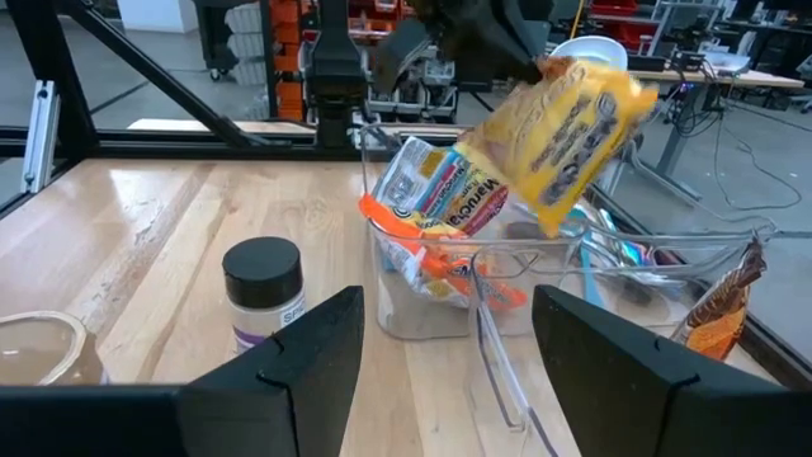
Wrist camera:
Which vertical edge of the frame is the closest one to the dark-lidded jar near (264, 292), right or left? Left
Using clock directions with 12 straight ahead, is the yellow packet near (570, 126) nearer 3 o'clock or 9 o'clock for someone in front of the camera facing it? 9 o'clock
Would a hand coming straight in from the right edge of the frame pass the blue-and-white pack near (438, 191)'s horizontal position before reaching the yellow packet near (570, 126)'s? No
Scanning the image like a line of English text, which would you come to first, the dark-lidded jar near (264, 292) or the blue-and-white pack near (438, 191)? The dark-lidded jar
